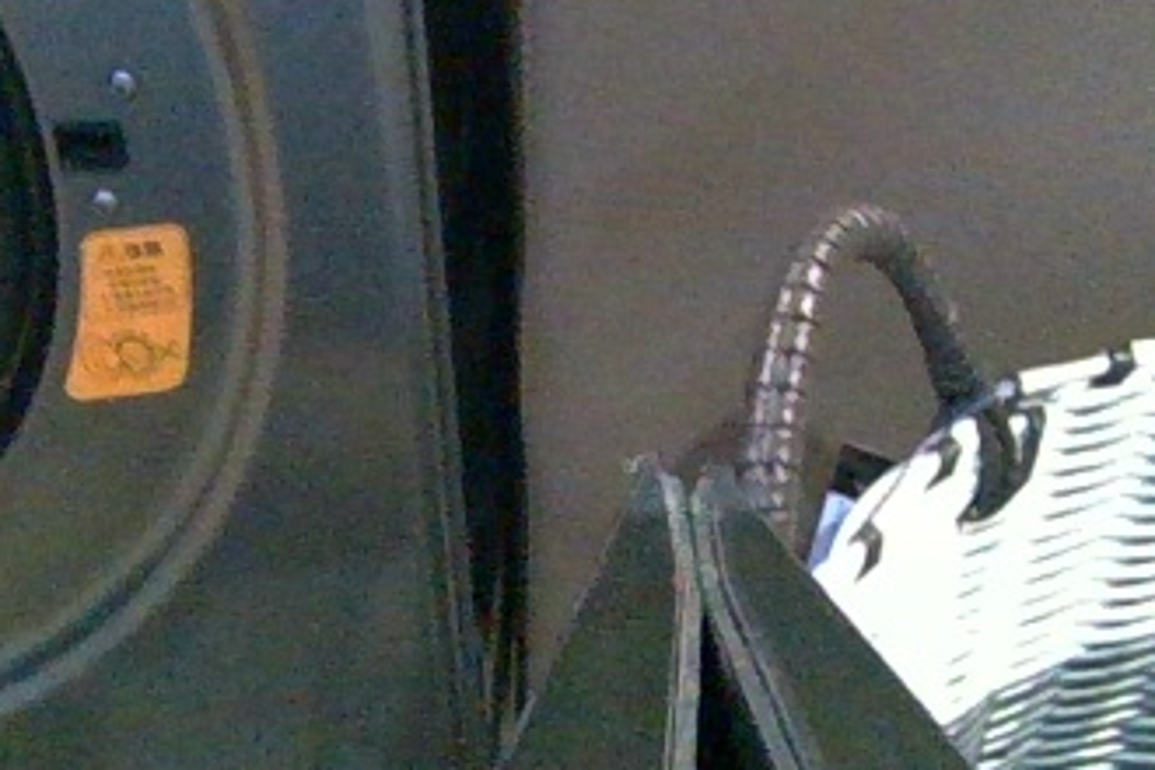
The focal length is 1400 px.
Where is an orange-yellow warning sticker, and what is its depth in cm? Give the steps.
Pixel: (131, 344)
Edge pixels: (82, 313), (190, 313)
Size in pixels = 190 - 82 = 108 px
Physical size ≈ 3.3 cm
Distance from the camera = focal length · physical size / size in pixels = 1400 · 3.3 / 108 = 42.8 cm
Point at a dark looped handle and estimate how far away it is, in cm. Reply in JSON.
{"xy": [862, 232], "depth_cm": 27.4}
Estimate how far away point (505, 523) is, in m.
0.510
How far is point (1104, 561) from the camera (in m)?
0.399
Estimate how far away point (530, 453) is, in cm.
47.1
